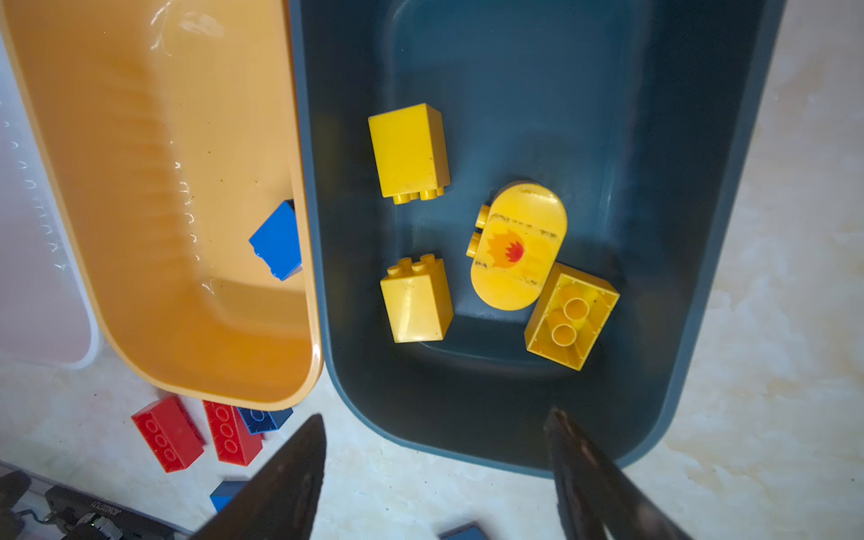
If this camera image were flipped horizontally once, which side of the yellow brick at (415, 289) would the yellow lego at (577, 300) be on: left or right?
left
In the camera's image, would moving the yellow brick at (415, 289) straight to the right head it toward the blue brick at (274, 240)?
no
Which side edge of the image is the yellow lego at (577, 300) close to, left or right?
right
